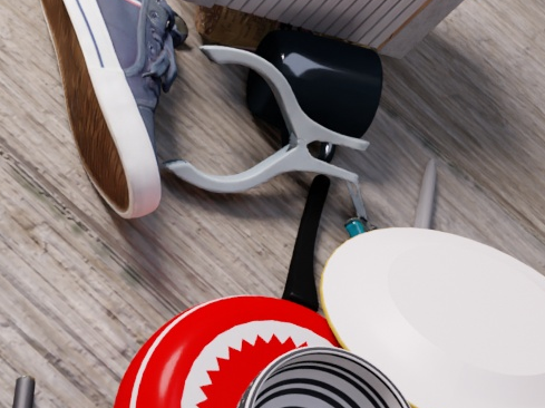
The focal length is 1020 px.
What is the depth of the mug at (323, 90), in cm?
87.9
